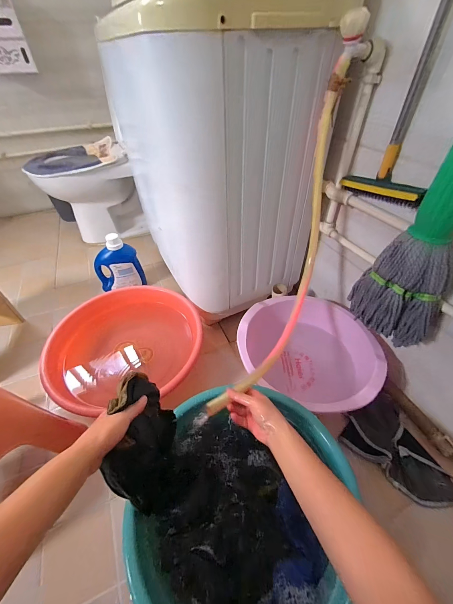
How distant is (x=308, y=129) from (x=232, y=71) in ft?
0.76

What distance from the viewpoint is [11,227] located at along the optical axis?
164.4 centimetres

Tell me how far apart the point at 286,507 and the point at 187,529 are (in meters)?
0.19

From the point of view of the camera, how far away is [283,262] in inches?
34.28

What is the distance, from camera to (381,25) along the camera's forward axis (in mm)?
514

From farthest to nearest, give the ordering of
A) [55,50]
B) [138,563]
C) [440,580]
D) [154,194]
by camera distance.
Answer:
[55,50], [154,194], [440,580], [138,563]

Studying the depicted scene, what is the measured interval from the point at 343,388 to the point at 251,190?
2.049ft

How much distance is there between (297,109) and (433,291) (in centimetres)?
48.1

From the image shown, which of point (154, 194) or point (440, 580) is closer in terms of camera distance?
point (440, 580)

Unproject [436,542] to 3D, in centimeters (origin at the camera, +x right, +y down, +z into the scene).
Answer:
(45.7, 52.3, 55.2)

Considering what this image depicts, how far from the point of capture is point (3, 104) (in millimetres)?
1427

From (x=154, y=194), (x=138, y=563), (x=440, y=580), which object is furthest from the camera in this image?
(x=154, y=194)

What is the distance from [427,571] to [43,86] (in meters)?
2.52

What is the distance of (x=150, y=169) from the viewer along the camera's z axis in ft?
2.47

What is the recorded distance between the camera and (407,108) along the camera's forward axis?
50.5 centimetres

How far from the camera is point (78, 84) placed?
1.57 m

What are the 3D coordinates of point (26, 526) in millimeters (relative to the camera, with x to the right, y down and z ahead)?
(-194, 218, 246)

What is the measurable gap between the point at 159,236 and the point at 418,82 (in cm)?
79.8

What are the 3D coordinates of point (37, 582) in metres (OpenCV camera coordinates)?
(-0.380, 0.563, 0.510)

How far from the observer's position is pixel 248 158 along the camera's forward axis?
0.57 metres

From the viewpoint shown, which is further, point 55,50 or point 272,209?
point 55,50

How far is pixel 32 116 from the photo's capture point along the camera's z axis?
1.52m
